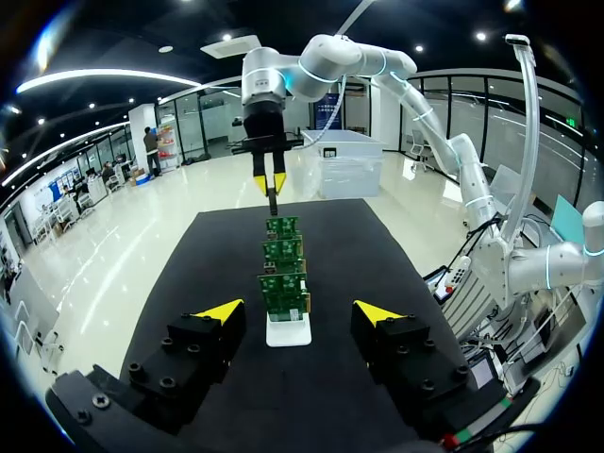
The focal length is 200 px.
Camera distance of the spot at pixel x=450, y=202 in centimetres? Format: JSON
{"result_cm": 262}

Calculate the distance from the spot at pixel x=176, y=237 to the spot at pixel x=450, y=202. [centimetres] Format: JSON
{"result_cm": 401}

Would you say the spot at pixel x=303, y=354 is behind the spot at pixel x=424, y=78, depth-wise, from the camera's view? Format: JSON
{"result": false}

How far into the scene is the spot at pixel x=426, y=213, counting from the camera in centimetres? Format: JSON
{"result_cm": 230}

